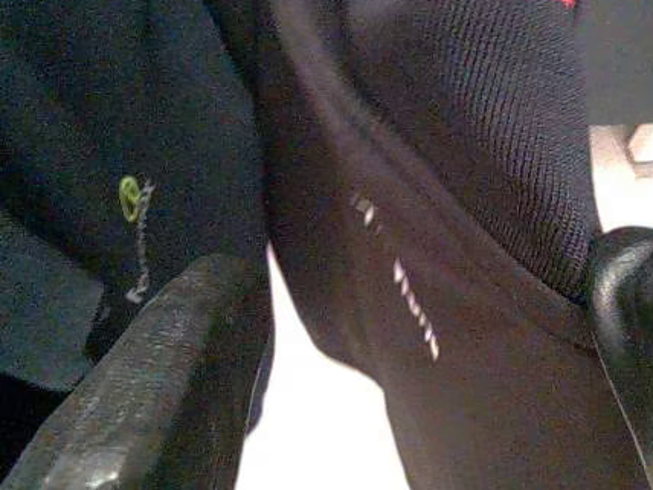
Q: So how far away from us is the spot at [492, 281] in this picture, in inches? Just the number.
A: 4.0
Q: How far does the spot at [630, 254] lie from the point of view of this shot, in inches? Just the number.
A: 3.1
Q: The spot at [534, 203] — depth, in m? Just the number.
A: 0.088
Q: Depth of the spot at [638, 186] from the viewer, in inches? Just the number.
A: 37.5
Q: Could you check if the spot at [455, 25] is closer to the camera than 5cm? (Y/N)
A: N.
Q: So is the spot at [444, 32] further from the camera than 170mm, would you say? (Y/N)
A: N.
